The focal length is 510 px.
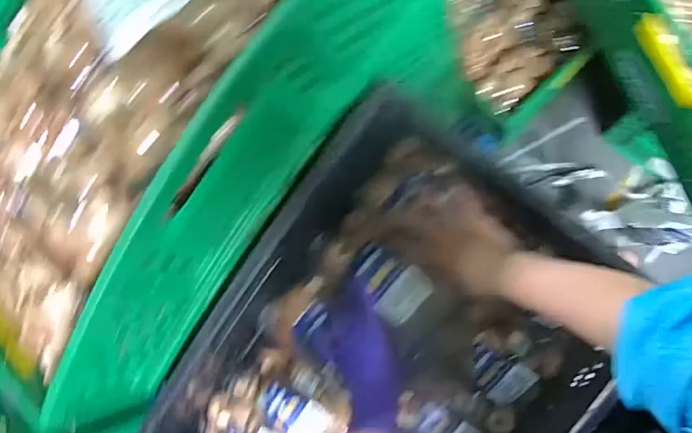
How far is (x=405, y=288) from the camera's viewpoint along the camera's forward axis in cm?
56.6

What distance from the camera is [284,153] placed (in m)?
0.476

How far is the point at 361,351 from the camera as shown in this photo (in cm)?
55.9

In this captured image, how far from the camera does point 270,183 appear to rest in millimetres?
493

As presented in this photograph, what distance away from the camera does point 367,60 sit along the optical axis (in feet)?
1.569

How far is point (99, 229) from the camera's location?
0.390 m

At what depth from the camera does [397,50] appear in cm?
50.5

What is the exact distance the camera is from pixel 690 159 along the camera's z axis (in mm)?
522

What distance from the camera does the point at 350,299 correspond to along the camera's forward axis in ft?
1.894
